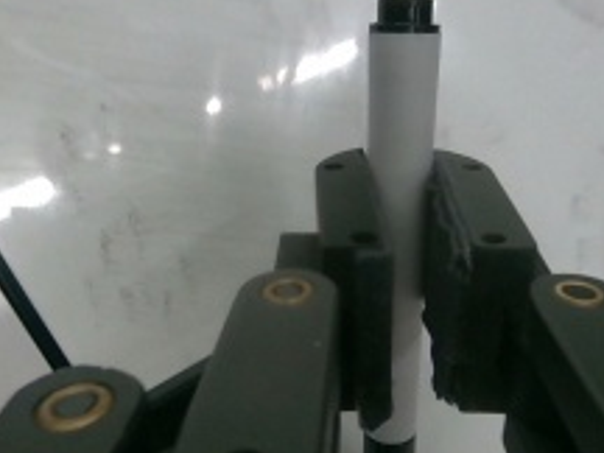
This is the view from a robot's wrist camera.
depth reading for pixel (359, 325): 8.5 cm
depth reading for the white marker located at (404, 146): 10.2 cm
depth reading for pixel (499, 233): 8.5 cm
